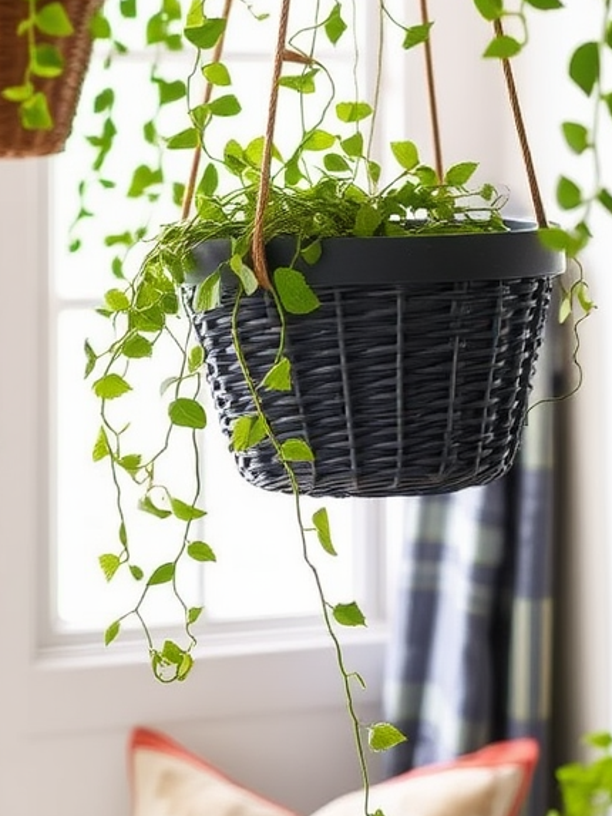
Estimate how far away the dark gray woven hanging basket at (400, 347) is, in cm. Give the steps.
Endpoints: (196, 331), (542, 331)
True size: about 17.8 cm
Size in pixels = 542 - 196 = 346 px
Focal length: about 2090 px
Depth = focal length * true size / size in pixels = 2090 * 17.8 / 346 = 107.5 cm
